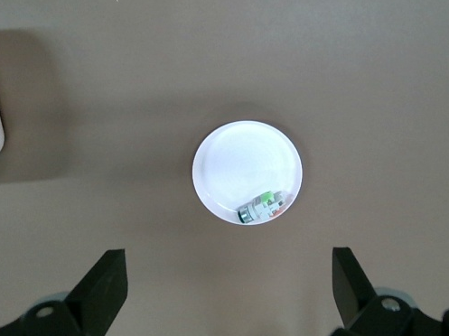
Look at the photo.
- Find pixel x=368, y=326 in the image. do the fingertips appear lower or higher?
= Higher.
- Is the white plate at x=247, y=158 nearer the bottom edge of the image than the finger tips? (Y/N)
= N.
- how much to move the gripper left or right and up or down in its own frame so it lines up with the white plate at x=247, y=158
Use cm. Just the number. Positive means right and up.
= (0.6, -4.2)
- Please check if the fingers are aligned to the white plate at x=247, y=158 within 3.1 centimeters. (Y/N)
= N.
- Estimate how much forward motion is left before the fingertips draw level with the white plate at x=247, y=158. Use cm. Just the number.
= 42.8
